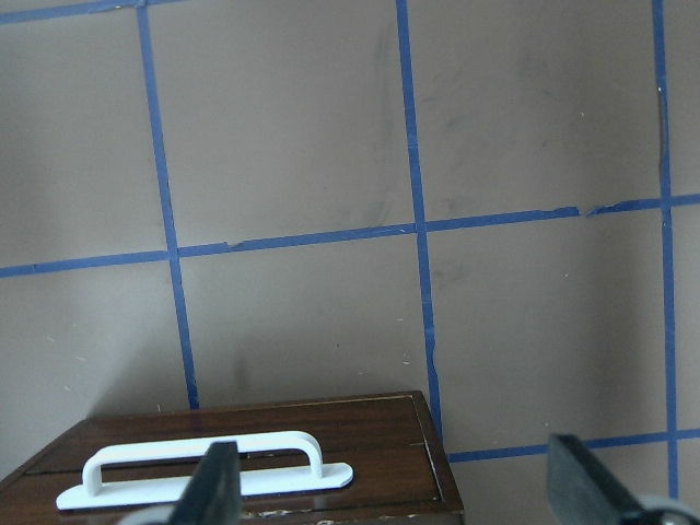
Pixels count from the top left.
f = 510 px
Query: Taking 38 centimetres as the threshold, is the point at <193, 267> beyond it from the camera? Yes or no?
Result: Yes
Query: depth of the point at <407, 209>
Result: 48.9 centimetres
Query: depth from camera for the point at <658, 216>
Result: 48.7 centimetres
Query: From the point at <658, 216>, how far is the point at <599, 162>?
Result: 7.9 centimetres
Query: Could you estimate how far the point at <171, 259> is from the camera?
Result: 49.8 centimetres
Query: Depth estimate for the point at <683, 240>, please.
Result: 49.0 centimetres
